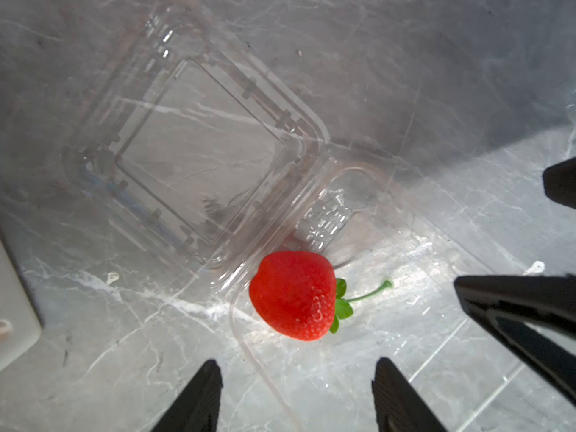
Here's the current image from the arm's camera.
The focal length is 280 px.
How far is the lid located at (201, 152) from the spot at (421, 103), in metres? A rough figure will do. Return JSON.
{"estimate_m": 0.12}
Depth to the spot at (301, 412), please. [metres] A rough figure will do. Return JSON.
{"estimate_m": 0.18}
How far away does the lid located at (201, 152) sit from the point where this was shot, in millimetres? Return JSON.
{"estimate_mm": 154}
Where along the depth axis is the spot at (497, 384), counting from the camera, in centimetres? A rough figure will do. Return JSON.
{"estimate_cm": 17}
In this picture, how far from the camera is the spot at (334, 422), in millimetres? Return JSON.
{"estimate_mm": 178}
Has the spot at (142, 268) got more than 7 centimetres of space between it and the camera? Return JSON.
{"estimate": true}
